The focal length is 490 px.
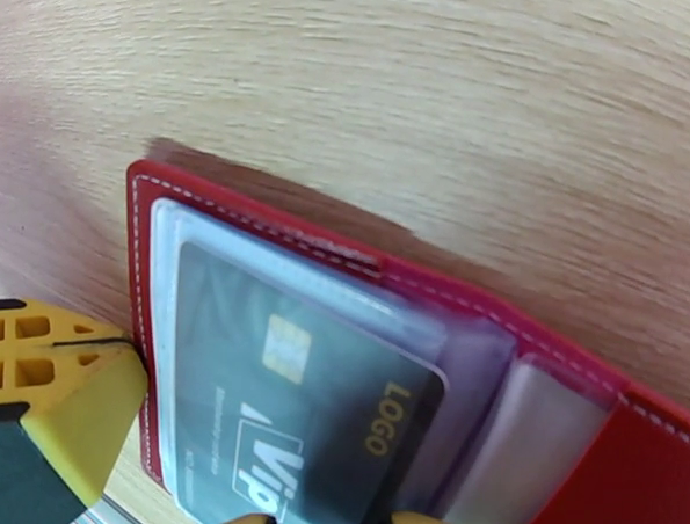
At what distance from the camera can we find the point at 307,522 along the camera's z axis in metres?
0.095

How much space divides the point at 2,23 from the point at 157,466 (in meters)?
0.153

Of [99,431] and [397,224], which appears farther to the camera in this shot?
[99,431]

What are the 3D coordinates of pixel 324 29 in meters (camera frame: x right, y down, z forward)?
(-0.003, -0.038, 0.072)

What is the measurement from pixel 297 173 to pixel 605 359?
0.196 ft

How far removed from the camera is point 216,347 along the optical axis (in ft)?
0.305

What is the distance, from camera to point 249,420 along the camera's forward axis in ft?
0.306

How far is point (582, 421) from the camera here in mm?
67

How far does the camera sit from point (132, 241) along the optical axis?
10.3 centimetres

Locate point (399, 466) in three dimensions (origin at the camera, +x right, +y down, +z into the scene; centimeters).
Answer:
(1.0, 3.5, 7.9)

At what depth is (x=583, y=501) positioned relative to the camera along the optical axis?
0.227ft

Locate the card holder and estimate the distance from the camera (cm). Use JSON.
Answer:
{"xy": [678, 507], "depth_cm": 6.1}

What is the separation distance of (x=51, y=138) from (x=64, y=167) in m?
0.010

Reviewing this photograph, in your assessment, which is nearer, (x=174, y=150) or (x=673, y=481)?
(x=673, y=481)

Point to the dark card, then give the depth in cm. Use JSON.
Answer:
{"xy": [295, 401], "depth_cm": 8.6}

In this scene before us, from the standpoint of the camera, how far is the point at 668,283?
60 millimetres

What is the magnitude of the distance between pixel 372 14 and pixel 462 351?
5.3 centimetres

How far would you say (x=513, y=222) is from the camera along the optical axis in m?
0.069
